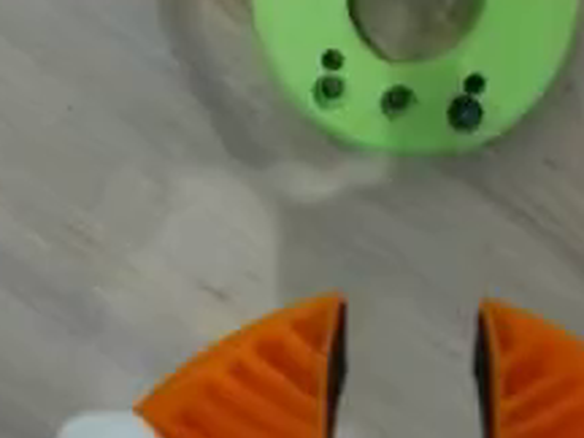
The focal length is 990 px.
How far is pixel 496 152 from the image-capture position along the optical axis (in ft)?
0.98

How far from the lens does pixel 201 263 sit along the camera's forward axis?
315 millimetres

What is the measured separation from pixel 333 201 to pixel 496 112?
5.9 centimetres

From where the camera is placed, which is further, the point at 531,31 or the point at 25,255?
the point at 25,255

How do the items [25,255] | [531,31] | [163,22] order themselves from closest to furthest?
[531,31] → [163,22] → [25,255]

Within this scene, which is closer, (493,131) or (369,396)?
(493,131)

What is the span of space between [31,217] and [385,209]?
10.9 cm

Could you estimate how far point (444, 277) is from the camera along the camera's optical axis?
12.20 inches

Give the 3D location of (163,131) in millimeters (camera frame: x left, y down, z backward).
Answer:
(38, -26, -303)

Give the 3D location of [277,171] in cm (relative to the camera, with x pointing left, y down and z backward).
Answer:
(0.4, -1.4, -30.4)

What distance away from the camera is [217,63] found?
0.30 meters

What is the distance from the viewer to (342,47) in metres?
0.27

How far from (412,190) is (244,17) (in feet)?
0.23

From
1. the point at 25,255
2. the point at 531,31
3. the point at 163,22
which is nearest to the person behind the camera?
the point at 531,31

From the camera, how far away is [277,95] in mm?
297

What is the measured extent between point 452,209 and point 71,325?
127 mm

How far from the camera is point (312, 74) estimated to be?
27.6 centimetres

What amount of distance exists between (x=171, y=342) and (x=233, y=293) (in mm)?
27

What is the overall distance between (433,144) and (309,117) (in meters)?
0.04

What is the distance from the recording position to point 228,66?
29.6 centimetres

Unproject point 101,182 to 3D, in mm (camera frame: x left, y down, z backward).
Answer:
(58, -11, -310)

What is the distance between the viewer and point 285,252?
1.023ft
